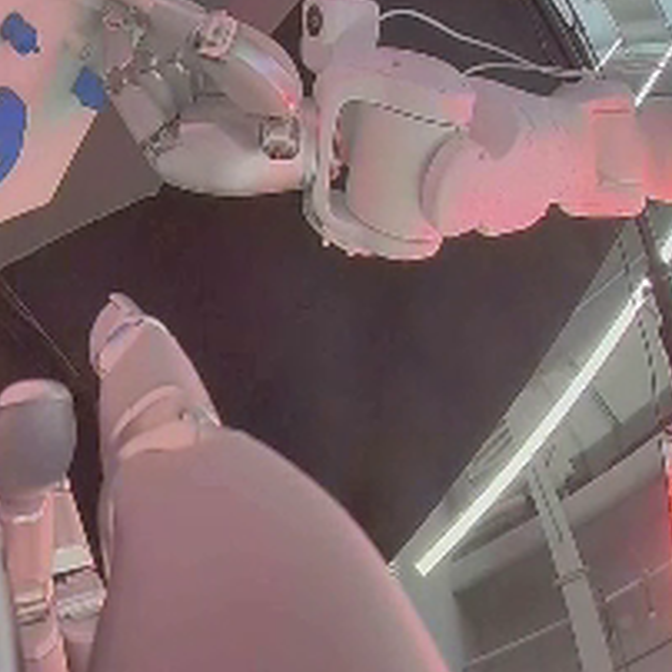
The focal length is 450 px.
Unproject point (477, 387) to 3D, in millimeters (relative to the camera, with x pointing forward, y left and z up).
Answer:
(1365, -425, -105)

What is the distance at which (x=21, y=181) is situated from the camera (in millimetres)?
292

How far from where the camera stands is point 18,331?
631mm

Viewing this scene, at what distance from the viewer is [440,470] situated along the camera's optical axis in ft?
4.47

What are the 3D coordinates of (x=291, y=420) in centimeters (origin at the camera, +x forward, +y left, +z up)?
(116.8, 11.5, -17.5)

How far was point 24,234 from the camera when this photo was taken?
1.185ft

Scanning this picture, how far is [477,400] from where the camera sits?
137.2 centimetres

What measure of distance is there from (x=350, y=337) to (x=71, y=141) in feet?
2.99

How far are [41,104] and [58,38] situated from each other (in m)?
0.05

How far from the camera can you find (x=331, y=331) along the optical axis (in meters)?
1.18

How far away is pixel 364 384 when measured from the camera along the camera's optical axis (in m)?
1.23

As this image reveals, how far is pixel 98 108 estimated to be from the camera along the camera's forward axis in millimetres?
289

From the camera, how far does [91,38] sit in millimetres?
258

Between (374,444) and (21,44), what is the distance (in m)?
1.18

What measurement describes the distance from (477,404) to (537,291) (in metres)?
0.34

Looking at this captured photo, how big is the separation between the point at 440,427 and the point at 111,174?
1082 millimetres

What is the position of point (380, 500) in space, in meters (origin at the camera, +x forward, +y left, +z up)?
(1.308, -0.143, -0.375)
